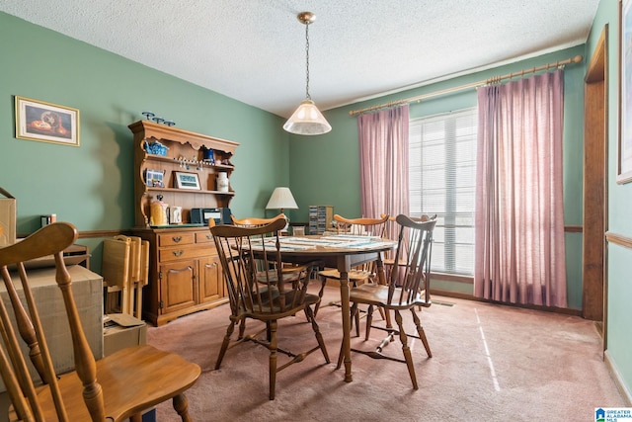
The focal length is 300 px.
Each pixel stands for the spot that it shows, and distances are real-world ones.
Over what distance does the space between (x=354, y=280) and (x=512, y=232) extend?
1749mm

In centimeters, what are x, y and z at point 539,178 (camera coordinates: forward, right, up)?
(297, 220, 32)

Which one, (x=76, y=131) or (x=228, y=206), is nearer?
(x=76, y=131)

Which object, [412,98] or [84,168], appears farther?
[412,98]

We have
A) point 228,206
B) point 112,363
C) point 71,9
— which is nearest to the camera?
point 112,363

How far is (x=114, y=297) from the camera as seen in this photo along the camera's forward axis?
272 centimetres

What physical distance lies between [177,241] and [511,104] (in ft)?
12.0

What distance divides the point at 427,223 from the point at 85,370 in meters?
1.54

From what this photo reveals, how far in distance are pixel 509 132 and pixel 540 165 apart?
1.47 feet

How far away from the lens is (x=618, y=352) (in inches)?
68.6

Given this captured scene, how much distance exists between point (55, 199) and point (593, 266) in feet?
15.7

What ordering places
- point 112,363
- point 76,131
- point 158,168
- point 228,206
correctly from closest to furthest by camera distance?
point 112,363
point 76,131
point 158,168
point 228,206

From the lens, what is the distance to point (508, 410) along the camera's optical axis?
151cm

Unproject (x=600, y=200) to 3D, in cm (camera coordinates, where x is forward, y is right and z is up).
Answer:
(267, 252, 10)

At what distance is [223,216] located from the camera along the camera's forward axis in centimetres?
364

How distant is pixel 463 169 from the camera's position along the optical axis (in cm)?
351

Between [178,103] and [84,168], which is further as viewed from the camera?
[178,103]

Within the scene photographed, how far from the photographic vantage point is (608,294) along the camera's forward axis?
6.44 ft

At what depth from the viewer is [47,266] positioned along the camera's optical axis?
4.36ft

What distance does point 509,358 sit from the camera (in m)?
2.05

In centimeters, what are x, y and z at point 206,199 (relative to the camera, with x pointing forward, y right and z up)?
(373, -135, 15)

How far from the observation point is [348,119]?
4.39 m

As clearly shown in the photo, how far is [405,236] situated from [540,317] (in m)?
1.49
